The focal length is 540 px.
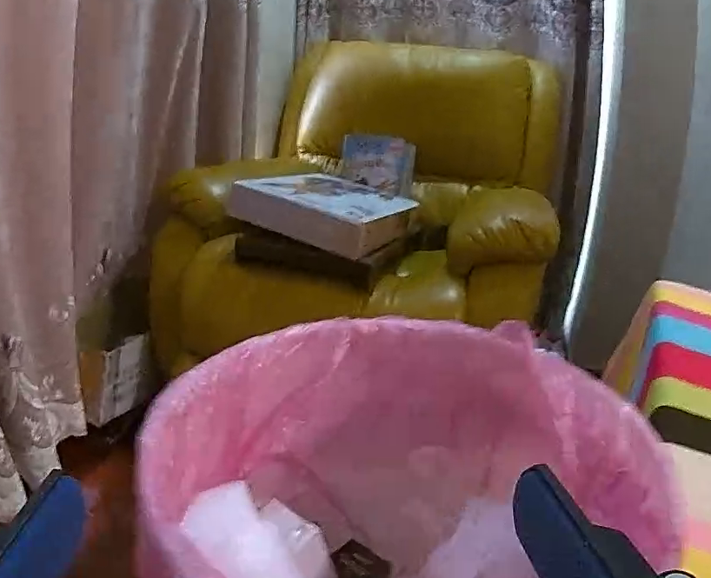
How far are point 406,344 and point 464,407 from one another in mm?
51

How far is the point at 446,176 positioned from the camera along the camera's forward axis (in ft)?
4.92

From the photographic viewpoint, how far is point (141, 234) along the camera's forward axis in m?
1.28

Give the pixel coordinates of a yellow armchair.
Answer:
(384, 207)

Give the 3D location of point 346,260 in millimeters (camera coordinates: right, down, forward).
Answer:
(-17, -54, 1010)

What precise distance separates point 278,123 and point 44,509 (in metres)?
1.73

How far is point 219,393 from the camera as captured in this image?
0.25 meters

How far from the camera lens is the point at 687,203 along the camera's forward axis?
1.31m

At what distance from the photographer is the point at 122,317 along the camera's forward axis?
49.24 inches

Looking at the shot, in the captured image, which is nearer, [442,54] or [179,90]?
[179,90]

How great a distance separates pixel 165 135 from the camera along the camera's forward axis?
129.8 cm

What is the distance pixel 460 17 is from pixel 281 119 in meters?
0.72

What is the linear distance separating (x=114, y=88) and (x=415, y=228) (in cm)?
77.7

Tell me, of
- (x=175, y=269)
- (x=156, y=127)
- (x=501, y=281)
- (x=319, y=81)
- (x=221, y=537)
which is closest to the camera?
(x=221, y=537)

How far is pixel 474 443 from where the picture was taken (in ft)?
0.99

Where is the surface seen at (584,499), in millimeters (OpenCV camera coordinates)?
(113, 99, 229)

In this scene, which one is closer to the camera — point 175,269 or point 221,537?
point 221,537

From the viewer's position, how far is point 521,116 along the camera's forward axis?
143.7 cm
